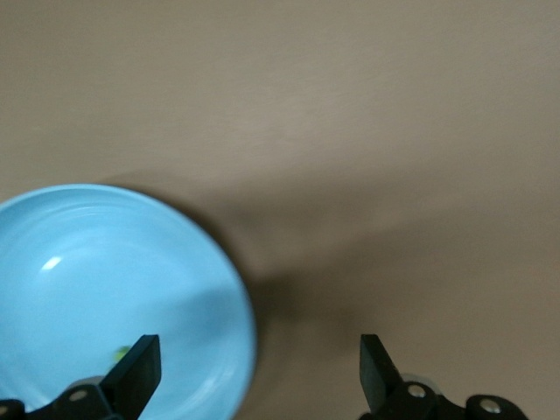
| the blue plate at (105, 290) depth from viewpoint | 9 in |
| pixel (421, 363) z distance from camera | 9 in |
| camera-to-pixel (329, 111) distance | 8 in |
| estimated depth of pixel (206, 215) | 9 in |
